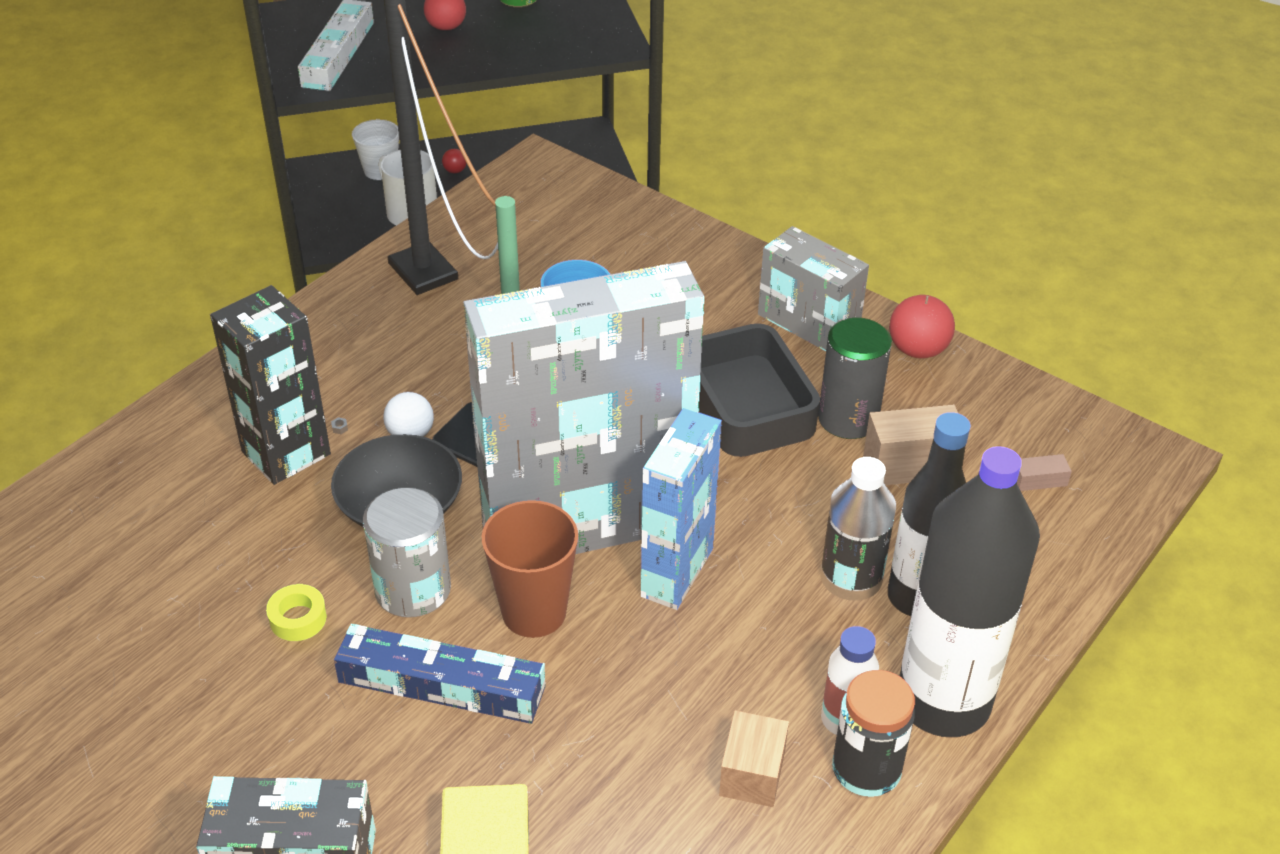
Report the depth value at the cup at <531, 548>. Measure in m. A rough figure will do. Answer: 1.5
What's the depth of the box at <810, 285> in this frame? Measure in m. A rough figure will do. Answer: 1.8
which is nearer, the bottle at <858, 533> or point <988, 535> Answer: point <988, 535>
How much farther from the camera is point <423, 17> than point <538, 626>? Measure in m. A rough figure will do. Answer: 1.1
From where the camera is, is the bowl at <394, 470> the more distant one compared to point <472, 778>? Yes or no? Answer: yes
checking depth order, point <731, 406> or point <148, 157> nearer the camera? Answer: point <731, 406>
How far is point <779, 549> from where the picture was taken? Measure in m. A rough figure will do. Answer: 1.6
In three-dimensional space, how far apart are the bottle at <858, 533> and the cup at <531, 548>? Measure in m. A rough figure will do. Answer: 0.3
